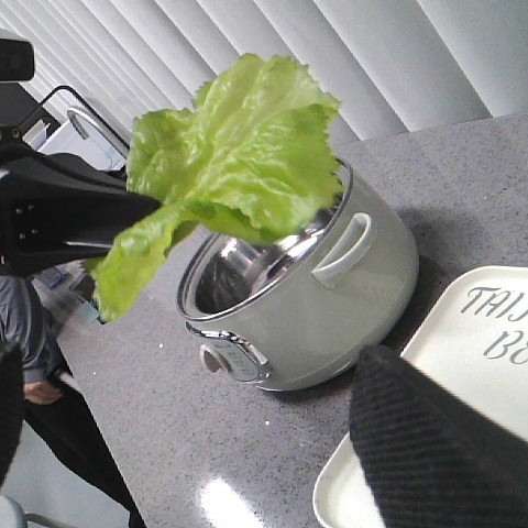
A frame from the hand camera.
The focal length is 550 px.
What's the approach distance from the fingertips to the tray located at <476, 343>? 28.8 cm.
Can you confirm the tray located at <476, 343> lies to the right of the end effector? Yep.
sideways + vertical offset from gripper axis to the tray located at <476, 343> Right: 23.5 cm, then down: 16.4 cm.
